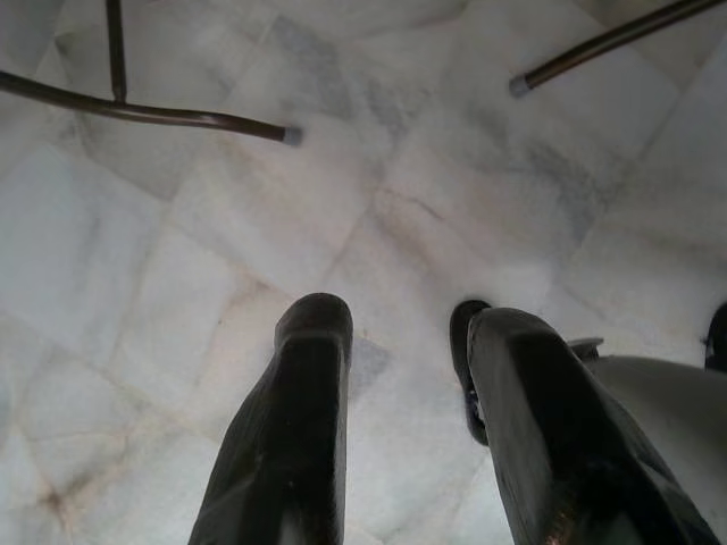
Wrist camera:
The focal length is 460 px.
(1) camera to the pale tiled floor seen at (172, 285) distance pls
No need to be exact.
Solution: approx. 682 mm
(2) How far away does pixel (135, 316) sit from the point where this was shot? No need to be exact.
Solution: approx. 690 mm
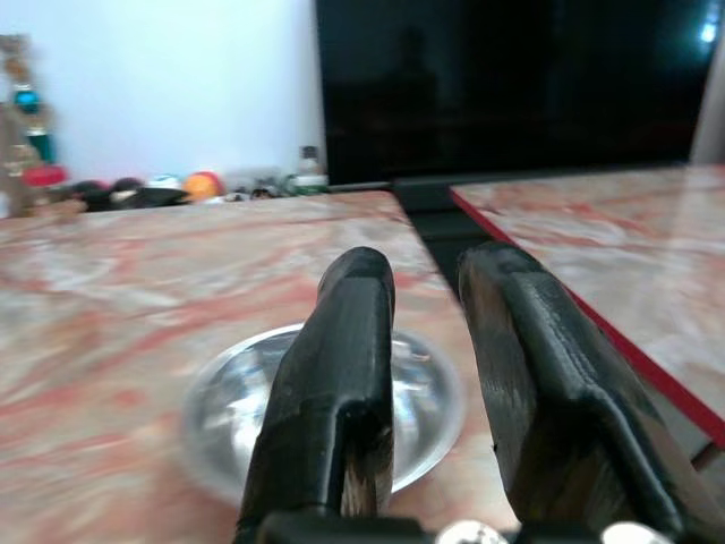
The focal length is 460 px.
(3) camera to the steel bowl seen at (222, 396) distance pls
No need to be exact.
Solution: approx. 233 mm
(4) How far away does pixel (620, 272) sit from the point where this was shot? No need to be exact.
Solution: approx. 411 mm
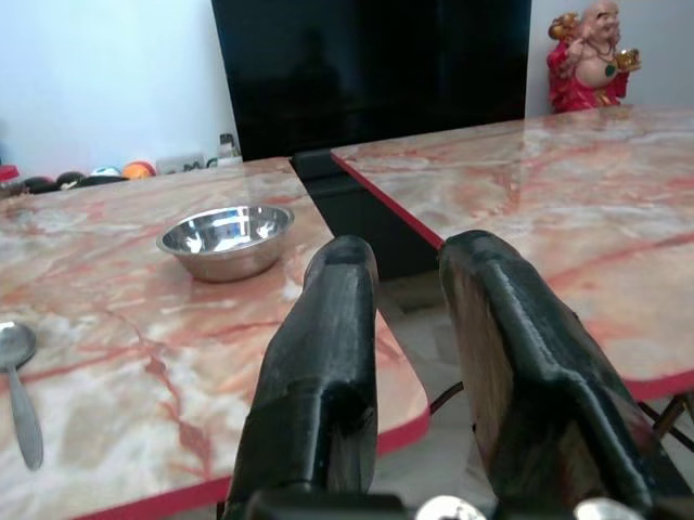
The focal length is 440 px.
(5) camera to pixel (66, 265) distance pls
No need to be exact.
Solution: approx. 503 mm
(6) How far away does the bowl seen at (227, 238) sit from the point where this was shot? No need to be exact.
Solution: approx. 478 mm
